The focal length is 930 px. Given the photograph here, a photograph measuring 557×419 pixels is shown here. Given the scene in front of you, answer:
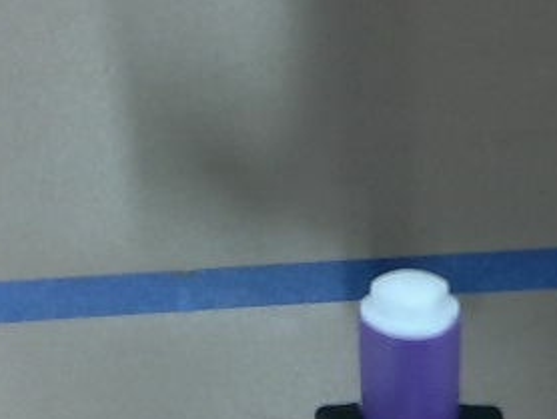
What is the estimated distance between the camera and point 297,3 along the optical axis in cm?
19.7

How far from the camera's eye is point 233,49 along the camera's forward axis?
201 mm

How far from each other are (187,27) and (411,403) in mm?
97

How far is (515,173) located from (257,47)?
6.4cm

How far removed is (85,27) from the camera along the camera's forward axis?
7.92 inches

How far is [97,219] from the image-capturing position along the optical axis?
214 mm

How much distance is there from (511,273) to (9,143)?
117mm

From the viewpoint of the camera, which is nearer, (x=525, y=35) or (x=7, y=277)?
(x=525, y=35)

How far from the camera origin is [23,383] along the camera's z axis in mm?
227

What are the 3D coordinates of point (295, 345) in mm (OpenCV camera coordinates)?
(4, 32, 220)

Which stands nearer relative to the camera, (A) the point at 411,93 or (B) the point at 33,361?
(A) the point at 411,93

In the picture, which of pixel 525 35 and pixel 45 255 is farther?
pixel 45 255

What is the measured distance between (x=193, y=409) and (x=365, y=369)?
3.46 inches

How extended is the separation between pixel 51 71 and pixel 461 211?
96 millimetres

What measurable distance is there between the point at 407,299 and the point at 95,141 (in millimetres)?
95

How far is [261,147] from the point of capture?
20.7 cm

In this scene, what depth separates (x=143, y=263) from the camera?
0.22m

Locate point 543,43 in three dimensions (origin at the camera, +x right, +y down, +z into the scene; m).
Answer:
(0.057, -0.036, 0.196)

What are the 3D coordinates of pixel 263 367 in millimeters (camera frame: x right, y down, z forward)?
(-3, 37, 222)

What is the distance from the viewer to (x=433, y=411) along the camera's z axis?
0.475 ft

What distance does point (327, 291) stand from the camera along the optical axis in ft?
0.71
